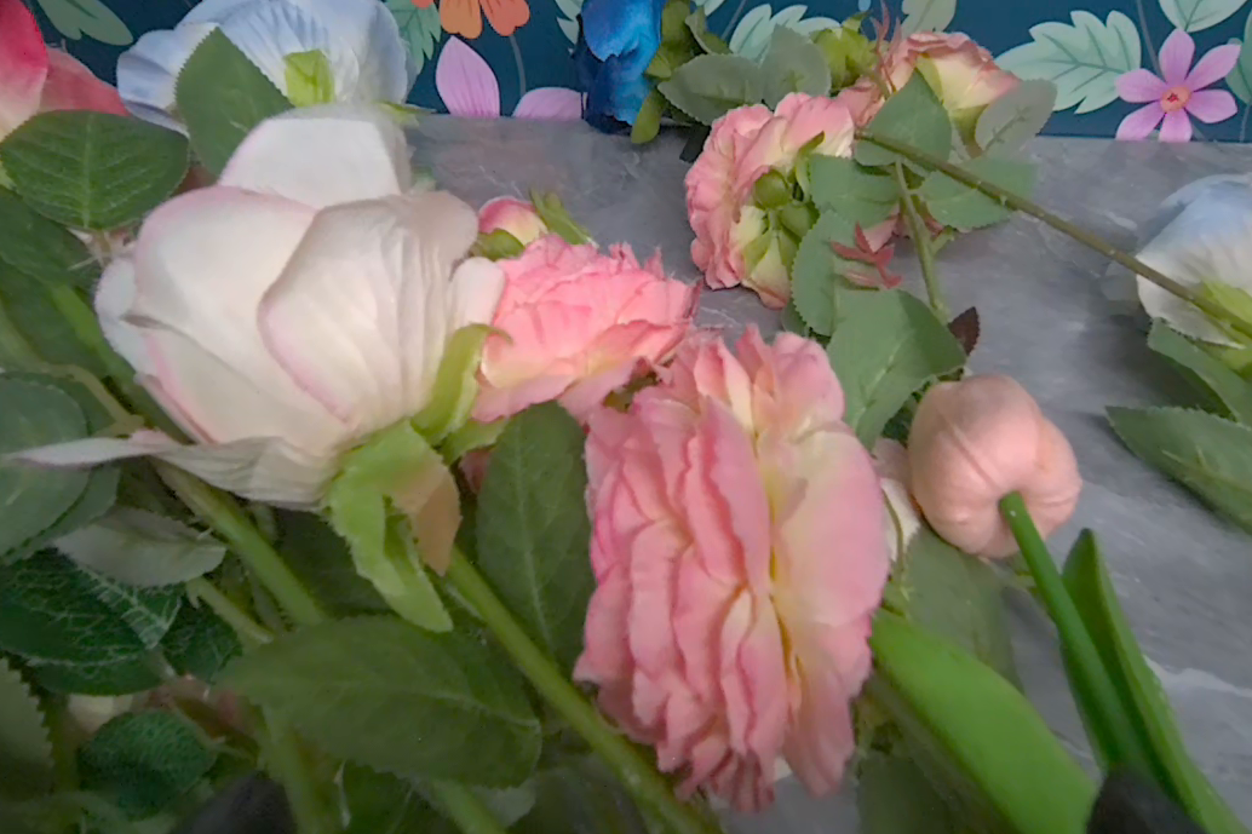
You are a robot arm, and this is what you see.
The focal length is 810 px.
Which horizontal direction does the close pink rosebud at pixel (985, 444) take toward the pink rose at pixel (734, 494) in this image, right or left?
left
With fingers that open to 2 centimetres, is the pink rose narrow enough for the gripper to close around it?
no
